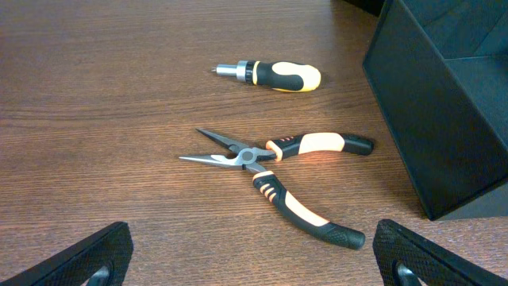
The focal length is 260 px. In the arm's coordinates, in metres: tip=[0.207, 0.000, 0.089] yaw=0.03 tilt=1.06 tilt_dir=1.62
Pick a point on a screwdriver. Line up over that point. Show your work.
Screwdriver: at (290, 76)
Spot straight below the gripper: (258, 274)
Offset right in the image ≈ 0.032 m
Offset up in the image ≈ 0.169 m
Image right, in the arm's axes = (cos(yaw), sin(yaw)) = (cos(0.03), sin(0.03)) = (1.000, 0.030)
Image up, in the arm's axes = (-sin(yaw), cos(yaw)) = (-0.030, 1.000)
Move = offset right × image right + offset up × image up = 0.032 × (1.000, 0.030) + 0.169 × (-0.030, 1.000) = (0.027, 0.170) m
New position = tip + move = (0.207, 0.000) + (0.027, 0.170) = (0.234, 0.170) m
Length of the move = √(0.027² + 0.170²) = 0.172 m
Lined up already (within 0.02 m)? 0.172 ≥ 0.02, so no
